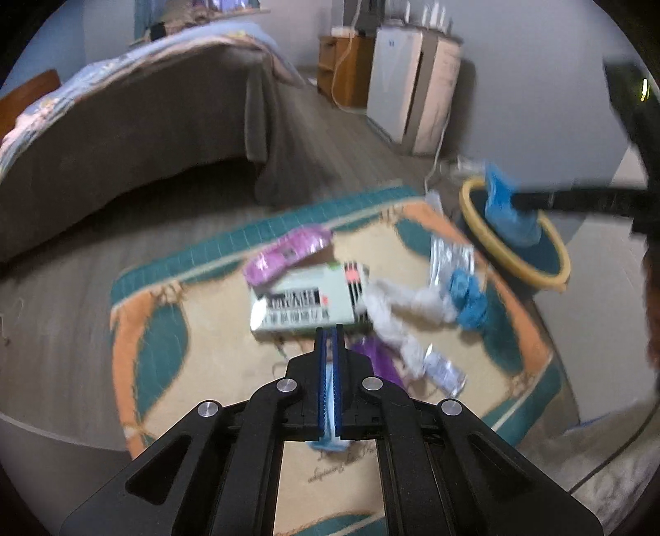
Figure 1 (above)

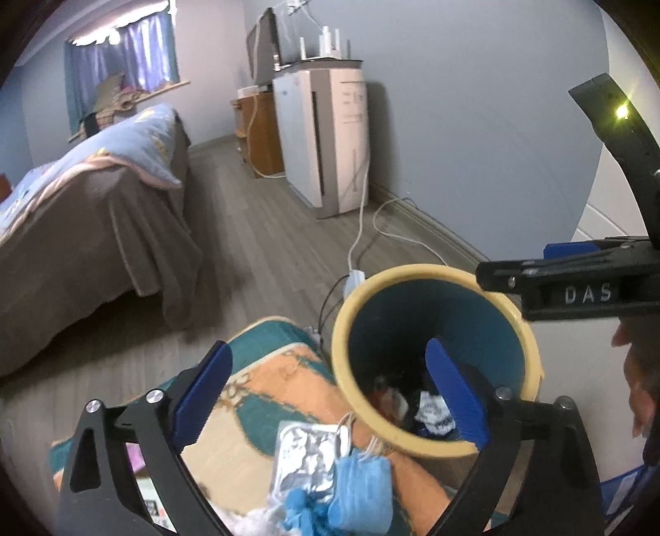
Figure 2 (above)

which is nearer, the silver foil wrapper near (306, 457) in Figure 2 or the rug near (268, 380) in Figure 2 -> The silver foil wrapper
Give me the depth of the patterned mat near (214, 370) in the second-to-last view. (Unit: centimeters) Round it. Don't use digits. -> Twenty-two centimetres
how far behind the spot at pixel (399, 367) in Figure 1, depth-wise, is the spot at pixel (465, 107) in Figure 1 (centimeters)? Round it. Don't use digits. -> Fifty-six centimetres
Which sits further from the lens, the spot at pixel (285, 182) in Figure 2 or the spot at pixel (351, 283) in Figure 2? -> The spot at pixel (285, 182) in Figure 2
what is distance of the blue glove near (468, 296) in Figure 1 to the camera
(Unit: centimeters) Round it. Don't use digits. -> Twenty-five centimetres
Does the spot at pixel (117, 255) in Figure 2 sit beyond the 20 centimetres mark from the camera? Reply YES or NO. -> YES
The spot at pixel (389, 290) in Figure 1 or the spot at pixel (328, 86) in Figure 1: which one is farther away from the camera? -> The spot at pixel (328, 86) in Figure 1
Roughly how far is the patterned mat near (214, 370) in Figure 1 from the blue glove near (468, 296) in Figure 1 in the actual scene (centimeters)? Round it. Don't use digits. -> Twenty-eight centimetres
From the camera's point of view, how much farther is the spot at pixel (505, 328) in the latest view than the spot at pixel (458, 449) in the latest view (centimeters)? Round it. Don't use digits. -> Twelve centimetres
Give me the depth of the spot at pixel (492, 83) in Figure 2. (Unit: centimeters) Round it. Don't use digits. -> Thirty-seven centimetres
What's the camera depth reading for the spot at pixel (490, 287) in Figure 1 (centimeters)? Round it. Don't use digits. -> Twenty-nine centimetres
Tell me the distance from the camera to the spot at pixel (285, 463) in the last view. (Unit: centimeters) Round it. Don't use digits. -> Eighteen centimetres
